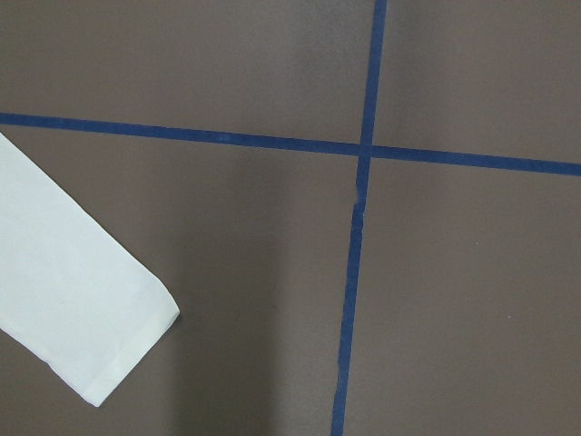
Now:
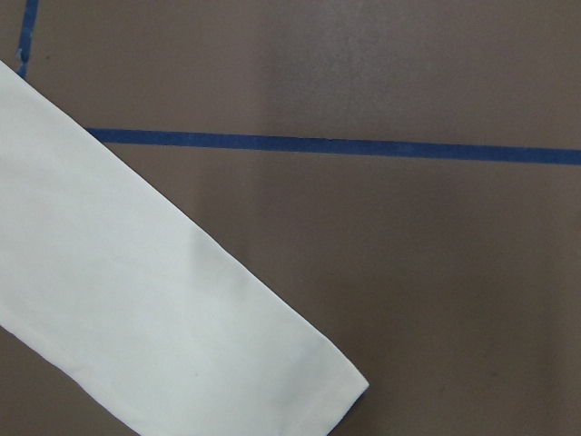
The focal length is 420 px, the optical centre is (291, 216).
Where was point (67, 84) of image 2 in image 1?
out of view
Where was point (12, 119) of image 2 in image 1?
out of view
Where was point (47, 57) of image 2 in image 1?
out of view
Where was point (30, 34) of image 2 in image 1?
out of view
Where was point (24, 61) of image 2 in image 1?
out of view
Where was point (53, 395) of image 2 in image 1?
out of view
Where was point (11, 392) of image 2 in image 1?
out of view
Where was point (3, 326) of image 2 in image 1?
out of view
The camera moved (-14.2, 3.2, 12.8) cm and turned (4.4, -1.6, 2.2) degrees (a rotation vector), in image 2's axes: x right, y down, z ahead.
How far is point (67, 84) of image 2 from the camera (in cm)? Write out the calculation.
Same point in image 1: out of view, so can't triangulate
Depth ≈ 26.0 cm
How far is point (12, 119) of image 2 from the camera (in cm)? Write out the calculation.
Same point in image 1: out of view, so can't triangulate
Depth ≈ 25.9 cm
